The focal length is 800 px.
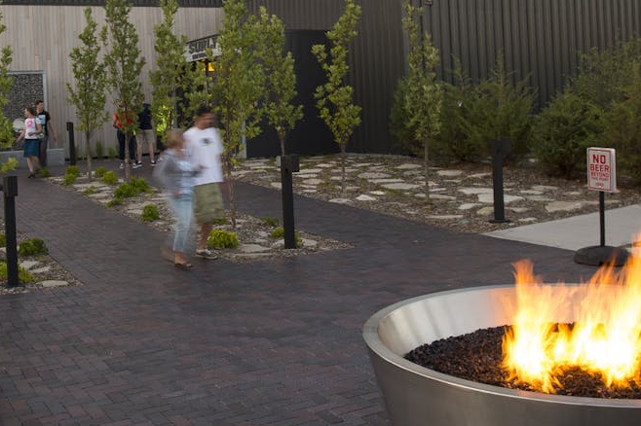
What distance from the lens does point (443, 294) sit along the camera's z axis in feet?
14.7

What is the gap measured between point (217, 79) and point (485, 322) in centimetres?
830

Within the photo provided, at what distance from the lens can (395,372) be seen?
3591 mm

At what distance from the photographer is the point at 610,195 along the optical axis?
1386 centimetres

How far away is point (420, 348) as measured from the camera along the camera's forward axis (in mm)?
4153

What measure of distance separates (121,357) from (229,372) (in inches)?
35.3

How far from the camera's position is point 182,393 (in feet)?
17.1

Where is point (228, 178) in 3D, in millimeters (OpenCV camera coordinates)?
(-1358, -514, 11683)

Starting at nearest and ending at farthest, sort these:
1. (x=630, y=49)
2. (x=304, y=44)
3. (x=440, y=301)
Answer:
(x=440, y=301), (x=630, y=49), (x=304, y=44)

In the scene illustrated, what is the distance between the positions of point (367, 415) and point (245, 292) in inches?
130

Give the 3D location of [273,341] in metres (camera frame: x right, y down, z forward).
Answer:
(-0.37, 0.97, 6.27)

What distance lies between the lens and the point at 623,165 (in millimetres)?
14327

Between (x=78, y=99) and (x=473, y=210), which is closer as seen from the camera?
(x=473, y=210)

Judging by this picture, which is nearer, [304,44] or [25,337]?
[25,337]

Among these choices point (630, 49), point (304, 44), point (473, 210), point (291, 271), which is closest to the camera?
point (291, 271)

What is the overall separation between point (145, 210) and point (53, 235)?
177 centimetres

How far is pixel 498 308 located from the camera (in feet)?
14.9

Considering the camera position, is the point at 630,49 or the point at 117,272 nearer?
the point at 117,272

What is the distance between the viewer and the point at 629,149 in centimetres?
1418

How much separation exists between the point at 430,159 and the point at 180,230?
11388 mm

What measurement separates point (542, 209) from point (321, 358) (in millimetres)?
7667

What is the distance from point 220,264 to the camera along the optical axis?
9.36m

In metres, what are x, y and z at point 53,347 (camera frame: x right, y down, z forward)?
(-2.07, 1.04, 6.19)
